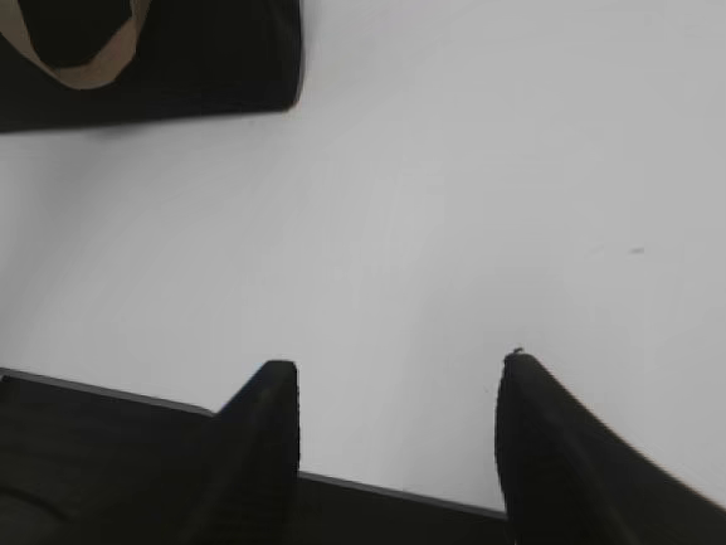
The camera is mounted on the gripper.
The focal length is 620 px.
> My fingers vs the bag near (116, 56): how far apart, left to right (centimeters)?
17.9 centimeters to the left
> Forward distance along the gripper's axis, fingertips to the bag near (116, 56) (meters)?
approx. 0.337 meters
